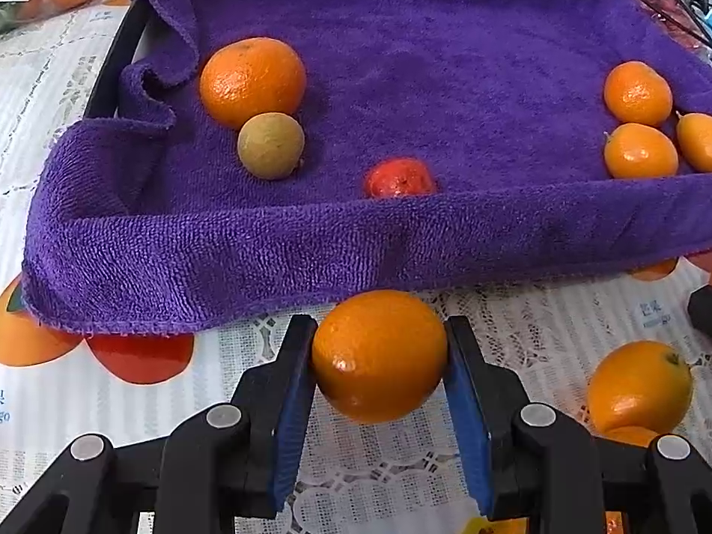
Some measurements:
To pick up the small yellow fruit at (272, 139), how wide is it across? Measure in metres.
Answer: 0.02 metres
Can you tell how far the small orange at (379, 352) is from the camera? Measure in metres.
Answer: 0.10 metres
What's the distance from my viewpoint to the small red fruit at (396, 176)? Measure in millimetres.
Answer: 148 millimetres
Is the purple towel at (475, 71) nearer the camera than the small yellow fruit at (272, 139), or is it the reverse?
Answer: The small yellow fruit
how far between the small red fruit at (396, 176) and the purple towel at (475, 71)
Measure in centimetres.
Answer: 12 centimetres
